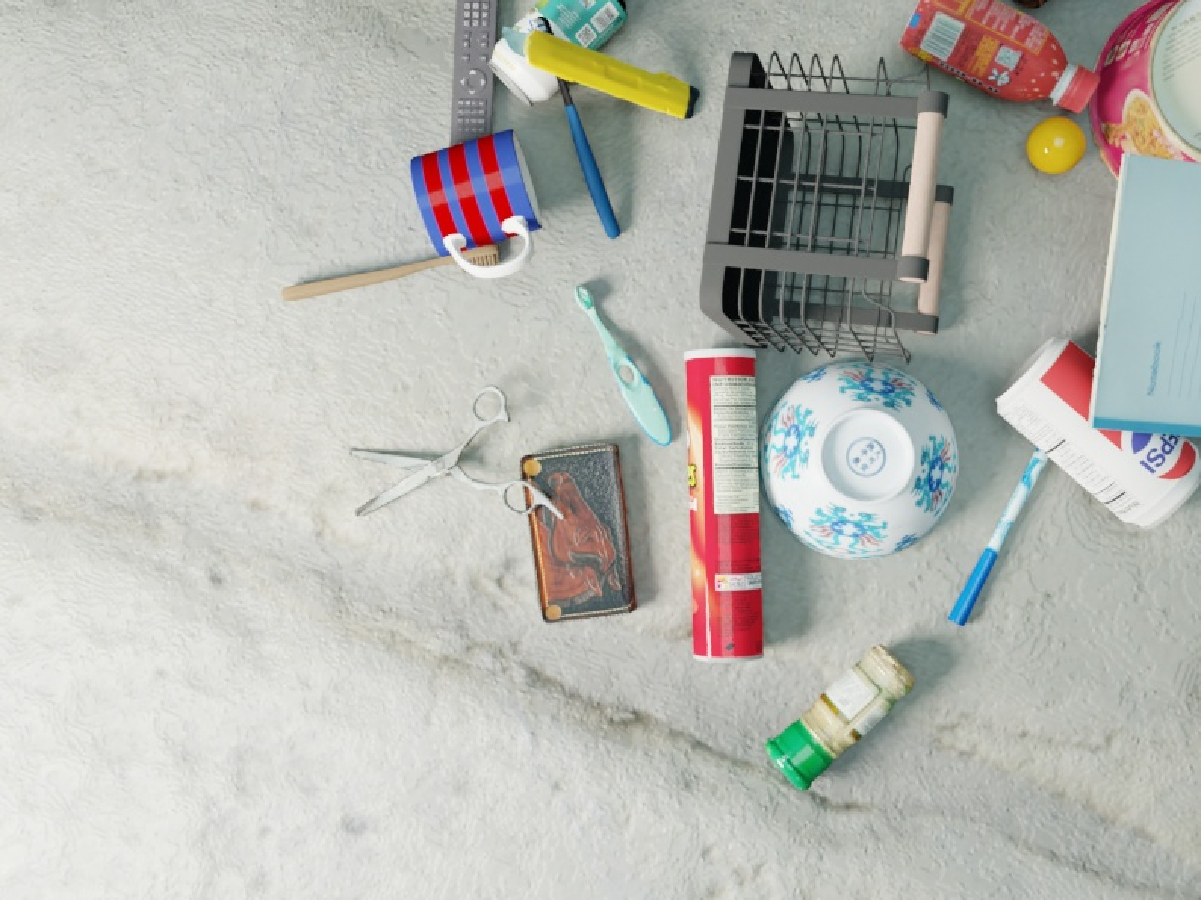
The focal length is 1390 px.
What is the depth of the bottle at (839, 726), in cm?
96.3
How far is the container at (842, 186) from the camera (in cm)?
90.0
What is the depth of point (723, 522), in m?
0.952
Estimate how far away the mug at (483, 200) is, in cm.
99.0
